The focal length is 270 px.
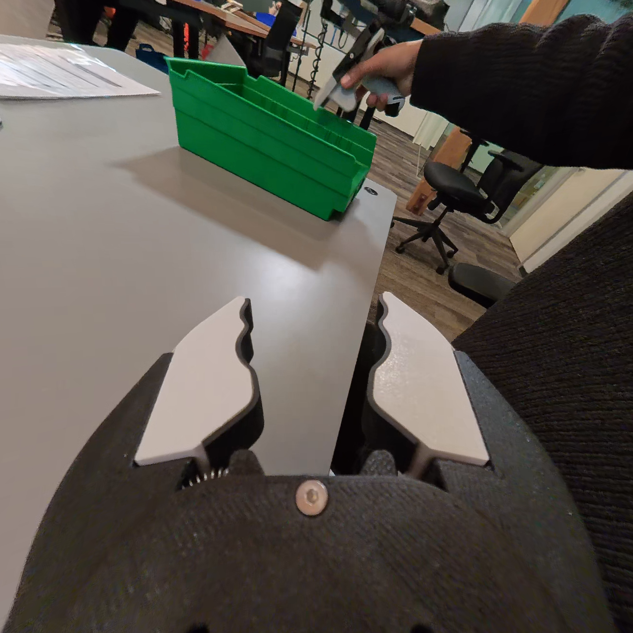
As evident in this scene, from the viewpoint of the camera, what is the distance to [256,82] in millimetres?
497

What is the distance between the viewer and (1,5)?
153.1 cm

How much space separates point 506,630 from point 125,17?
3.403m

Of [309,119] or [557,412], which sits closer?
[557,412]

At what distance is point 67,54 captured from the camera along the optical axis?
505 millimetres

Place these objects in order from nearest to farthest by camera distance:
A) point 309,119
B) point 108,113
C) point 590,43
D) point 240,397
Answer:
1. point 240,397
2. point 590,43
3. point 108,113
4. point 309,119

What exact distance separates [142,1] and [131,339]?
104.04 inches

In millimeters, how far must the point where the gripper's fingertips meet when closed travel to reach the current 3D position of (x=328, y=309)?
148

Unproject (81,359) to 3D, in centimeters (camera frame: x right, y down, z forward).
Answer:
(-15.4, 2.8, 17.4)

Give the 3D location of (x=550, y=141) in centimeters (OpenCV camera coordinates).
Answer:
(28.4, -21.2, 32.3)

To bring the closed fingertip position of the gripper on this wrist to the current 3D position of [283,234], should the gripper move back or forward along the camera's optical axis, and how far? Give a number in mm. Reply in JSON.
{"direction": "forward", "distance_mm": 214}

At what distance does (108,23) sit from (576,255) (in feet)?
15.174

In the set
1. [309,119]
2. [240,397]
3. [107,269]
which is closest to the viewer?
[240,397]

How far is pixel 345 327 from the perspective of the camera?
0.925 ft

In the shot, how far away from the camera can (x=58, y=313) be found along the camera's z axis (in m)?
0.188

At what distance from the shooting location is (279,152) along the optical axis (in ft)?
1.224

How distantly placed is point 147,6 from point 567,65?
259.3 centimetres

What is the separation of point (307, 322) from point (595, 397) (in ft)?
0.692

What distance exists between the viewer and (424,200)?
2.679m

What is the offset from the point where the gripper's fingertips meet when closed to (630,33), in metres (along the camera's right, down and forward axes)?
(0.296, -0.257, 0.106)

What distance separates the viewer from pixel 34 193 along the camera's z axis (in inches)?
9.96

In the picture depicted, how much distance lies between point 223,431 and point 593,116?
1.486ft

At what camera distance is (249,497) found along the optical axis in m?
0.050

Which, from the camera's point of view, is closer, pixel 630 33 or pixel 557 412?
pixel 557 412

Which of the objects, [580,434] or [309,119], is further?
[309,119]

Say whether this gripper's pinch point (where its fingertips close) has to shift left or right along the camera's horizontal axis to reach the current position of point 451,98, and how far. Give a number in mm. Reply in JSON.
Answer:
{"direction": "right", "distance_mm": 190}

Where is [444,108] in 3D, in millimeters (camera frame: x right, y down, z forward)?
(187, -303, 387)
